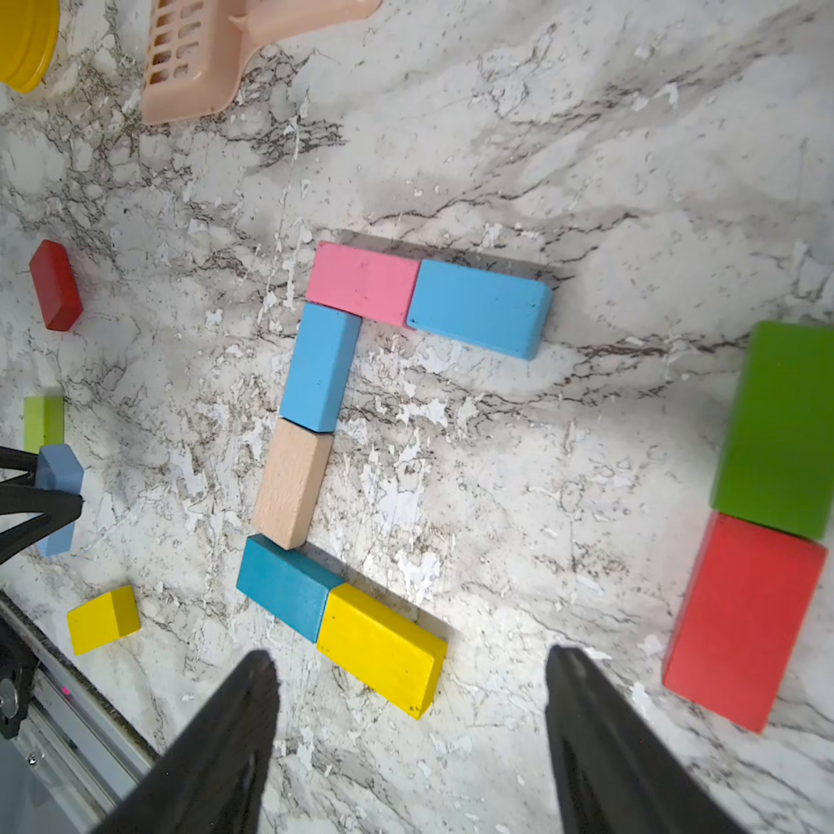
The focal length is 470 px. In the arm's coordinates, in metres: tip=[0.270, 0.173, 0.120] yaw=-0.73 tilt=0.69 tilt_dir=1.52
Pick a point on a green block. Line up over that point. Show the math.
Green block: pixel (791, 425)
Going straight down, the gripper lands at: (529, 557)
Offset right in the image ≈ 0.086 m
Offset up in the image ≈ 0.051 m
Image right, in the arm's axes = (cos(yaw), sin(yaw)) = (cos(-0.73), sin(-0.73)) = (0.745, -0.667)
Image up, in the arm's axes = (-sin(yaw), cos(yaw)) = (0.667, 0.745)
Move = offset right * image right + offset up * image up = 0.086 * (0.745, -0.667) + 0.051 * (0.667, 0.745) = (0.098, -0.019) m
Goal = tip + move = (0.270, 0.173) + (0.098, -0.019) = (0.368, 0.154) m
Length of the move = sqrt(0.098^2 + (-0.019)^2) = 0.100 m
Lined up before moving (within 0.02 m)? 0.100 >= 0.02, so no
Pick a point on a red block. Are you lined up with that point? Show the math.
Red block: pixel (743, 620)
Going straight down, the gripper lands at: (529, 557)
Offset right in the image ≈ 0.073 m
Offset up in the image ≈ -0.008 m
Image right, in the arm's axes = (cos(yaw), sin(yaw)) = (cos(-0.73), sin(-0.73)) = (0.745, -0.667)
Image up, in the arm's axes = (-sin(yaw), cos(yaw)) = (0.667, 0.745)
Move = offset right * image right + offset up * image up = 0.073 * (0.745, -0.667) + (-0.008) * (0.667, 0.745) = (0.049, -0.055) m
Goal = tip + move = (0.270, 0.173) + (0.049, -0.055) = (0.319, 0.118) m
Length of the move = sqrt(0.049^2 + (-0.055)^2) = 0.074 m
Lined up (within 0.02 m)? 0.074 >= 0.02, so no
